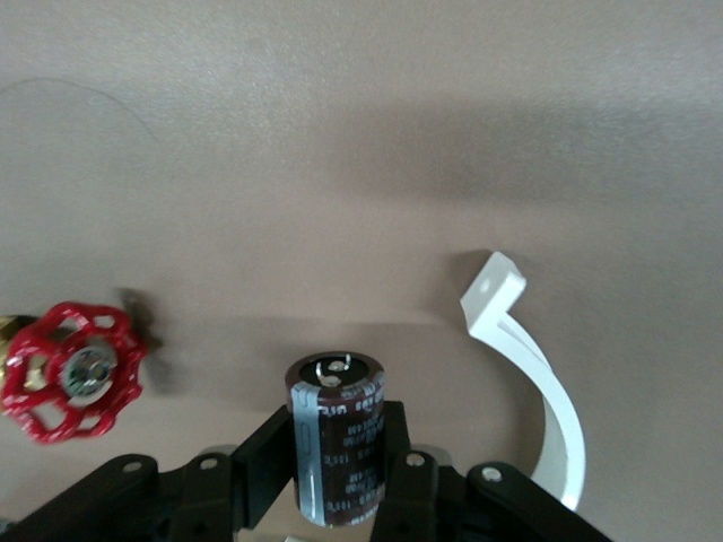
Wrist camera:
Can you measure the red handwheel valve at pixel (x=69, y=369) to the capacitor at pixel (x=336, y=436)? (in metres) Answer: 0.099
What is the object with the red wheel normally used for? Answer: It is normally used to control the flow of a fluid through a pipe.
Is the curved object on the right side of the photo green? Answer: No, the curved object on the right is white.
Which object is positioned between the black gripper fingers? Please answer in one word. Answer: Capacitor
